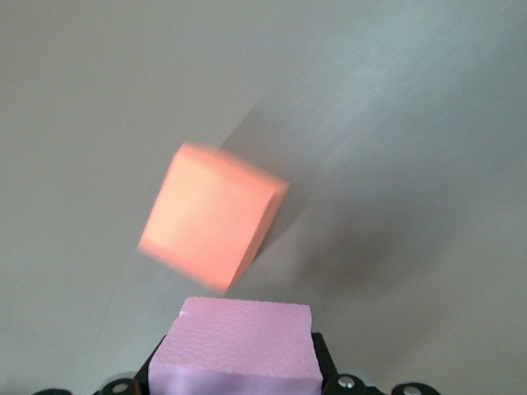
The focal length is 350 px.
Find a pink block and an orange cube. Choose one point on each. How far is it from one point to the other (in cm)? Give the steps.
Pink block: pixel (234, 367), depth ≈ 11.2 cm
Orange cube: pixel (216, 204), depth ≈ 19.3 cm
Difference across the image ≈ 5.8 cm
Depth difference = 19.3 − 11.2 = 8.1 cm
Distance = √(difference across the image² + depth difference²) = √(5.8² + 8.1²) = 10.0 cm
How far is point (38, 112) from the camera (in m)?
0.274
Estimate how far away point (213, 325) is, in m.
0.138
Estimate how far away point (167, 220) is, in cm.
20.0
